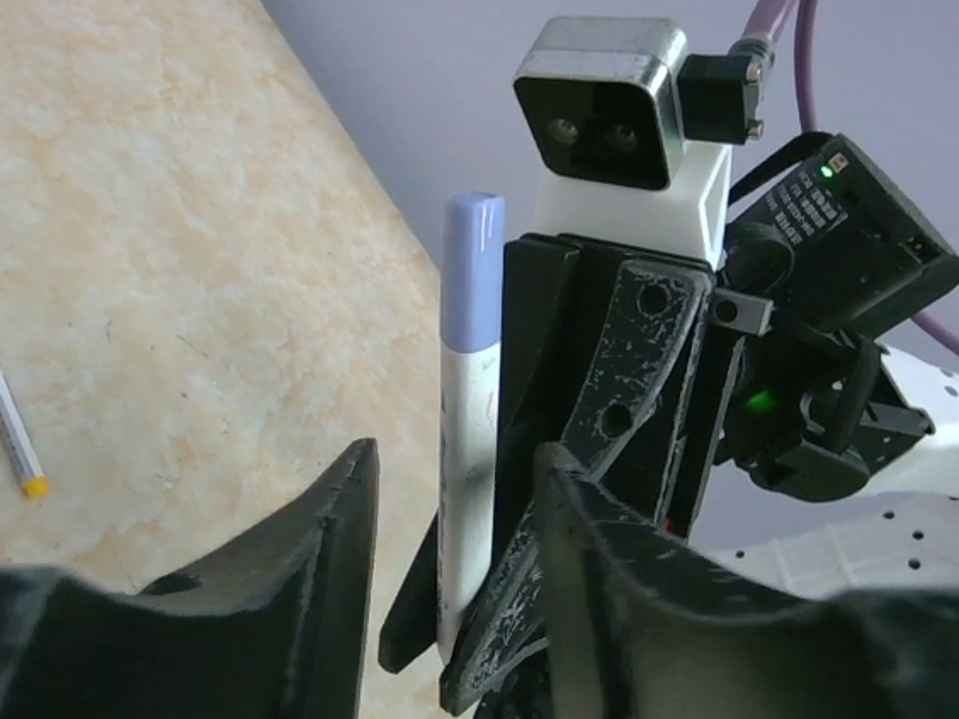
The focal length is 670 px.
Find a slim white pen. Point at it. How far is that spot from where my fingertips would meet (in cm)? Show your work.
Where the fingertips would meet: pixel (458, 459), depth ≈ 14.9 cm
Slim white pen: pixel (473, 245), depth ≈ 12.4 cm
Ahead = object depth − fingertip depth = 12.4 − 14.9 = -2.5 cm
Right of the fingertips ≈ 0.3 cm
Down from the fingertips ≈ -4.3 cm
Distance = √(ahead² + right² + down²) = √((-2.5)² + 0.3² + (-4.3)²) = 5.0 cm
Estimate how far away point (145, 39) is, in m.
0.545
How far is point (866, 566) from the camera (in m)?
0.435
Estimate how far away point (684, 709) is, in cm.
6.0
